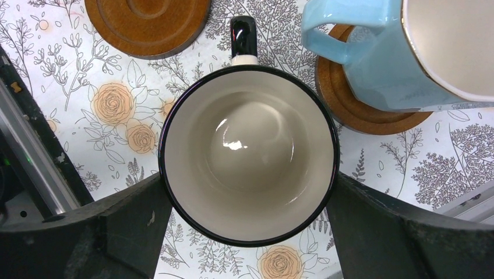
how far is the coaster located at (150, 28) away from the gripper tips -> 16 centimetres
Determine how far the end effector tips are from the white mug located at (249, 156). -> 1 centimetre
